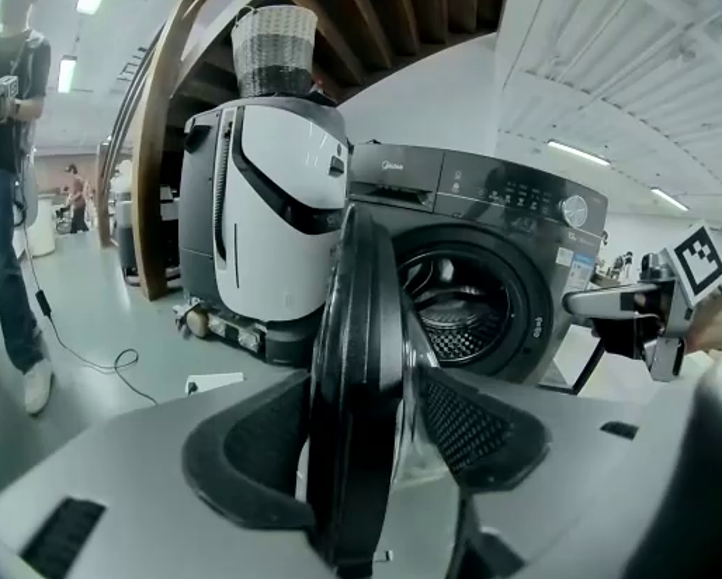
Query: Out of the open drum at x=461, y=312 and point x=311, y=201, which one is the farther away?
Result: point x=311, y=201
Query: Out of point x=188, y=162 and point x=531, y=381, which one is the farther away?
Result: point x=188, y=162
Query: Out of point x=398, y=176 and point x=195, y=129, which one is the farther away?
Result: point x=195, y=129
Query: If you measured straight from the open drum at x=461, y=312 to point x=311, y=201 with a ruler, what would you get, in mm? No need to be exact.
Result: 598 millimeters
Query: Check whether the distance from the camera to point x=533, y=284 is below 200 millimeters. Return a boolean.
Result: false
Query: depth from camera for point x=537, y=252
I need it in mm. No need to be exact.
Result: 347 millimeters
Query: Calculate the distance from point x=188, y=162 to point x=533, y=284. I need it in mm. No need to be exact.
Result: 1209 millimeters
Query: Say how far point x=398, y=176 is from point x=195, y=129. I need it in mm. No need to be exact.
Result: 830 millimeters
